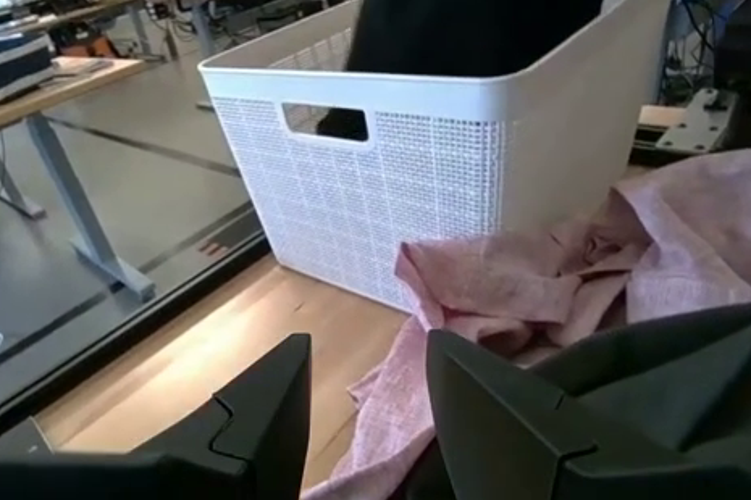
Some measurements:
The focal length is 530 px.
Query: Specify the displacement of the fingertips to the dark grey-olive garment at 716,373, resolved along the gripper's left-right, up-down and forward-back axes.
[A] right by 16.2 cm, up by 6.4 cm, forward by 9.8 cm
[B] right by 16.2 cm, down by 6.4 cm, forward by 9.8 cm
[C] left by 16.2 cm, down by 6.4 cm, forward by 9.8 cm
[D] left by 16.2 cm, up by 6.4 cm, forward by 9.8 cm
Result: [B]
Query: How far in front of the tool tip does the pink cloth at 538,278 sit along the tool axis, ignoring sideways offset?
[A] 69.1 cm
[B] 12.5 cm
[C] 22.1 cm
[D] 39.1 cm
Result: [C]
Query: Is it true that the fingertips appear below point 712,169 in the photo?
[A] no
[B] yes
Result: [B]
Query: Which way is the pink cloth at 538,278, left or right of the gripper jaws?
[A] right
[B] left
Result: [A]
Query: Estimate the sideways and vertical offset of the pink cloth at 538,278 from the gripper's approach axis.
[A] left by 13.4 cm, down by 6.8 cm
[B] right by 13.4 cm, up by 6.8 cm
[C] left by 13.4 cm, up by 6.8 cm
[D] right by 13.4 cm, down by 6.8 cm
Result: [D]
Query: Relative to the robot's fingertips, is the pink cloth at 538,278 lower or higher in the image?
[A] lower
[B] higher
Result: [B]
